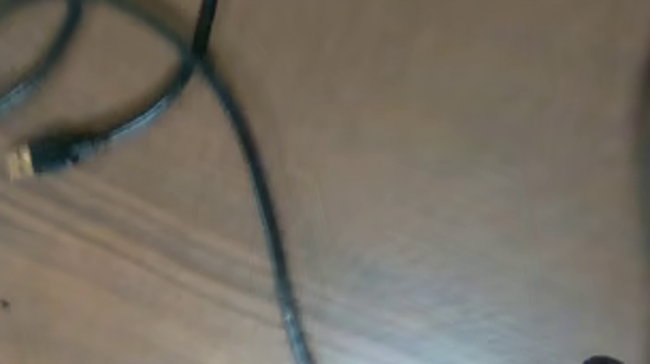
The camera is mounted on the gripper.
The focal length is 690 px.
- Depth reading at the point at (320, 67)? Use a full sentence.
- In this image, the depth of the point at (320, 67) is roughly 11.2 in.
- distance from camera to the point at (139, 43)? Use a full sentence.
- From the viewpoint of this photo, the point at (139, 43) is 11.1 in away.
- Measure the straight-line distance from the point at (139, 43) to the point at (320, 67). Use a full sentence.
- The point at (139, 43) and the point at (320, 67) sit about 3.0 in from each other.
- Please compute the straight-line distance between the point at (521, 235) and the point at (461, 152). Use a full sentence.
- The direct distance between the point at (521, 235) and the point at (461, 152) works out to 1.7 in.
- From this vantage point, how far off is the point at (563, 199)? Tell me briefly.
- The point at (563, 199) sits 11.6 in from the camera.
